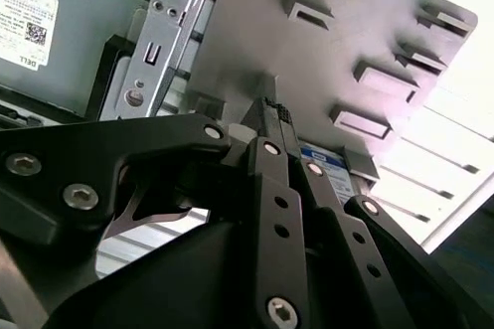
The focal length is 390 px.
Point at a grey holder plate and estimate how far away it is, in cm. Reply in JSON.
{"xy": [355, 42], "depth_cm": 34.9}
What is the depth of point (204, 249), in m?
0.08
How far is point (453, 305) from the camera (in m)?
0.09
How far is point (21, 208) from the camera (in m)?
0.07
